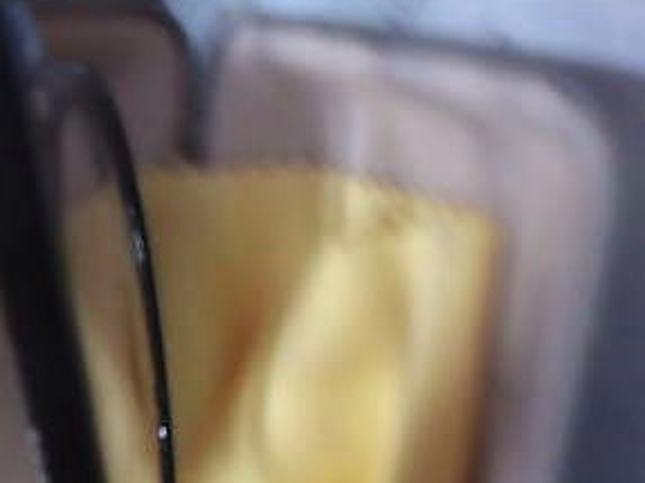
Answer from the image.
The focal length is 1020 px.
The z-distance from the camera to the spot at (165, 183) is 128mm.
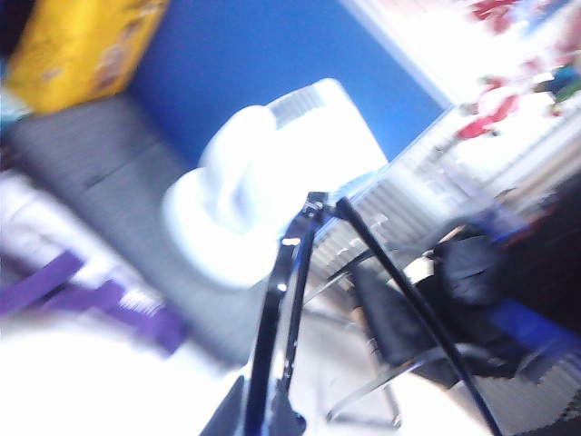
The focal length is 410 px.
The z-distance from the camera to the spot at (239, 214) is 587mm.
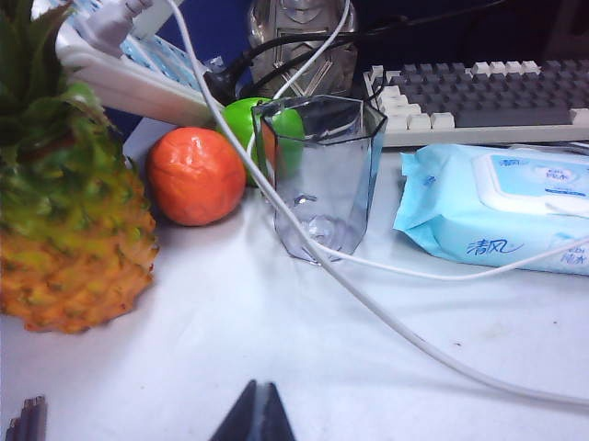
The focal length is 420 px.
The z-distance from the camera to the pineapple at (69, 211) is 210mm.
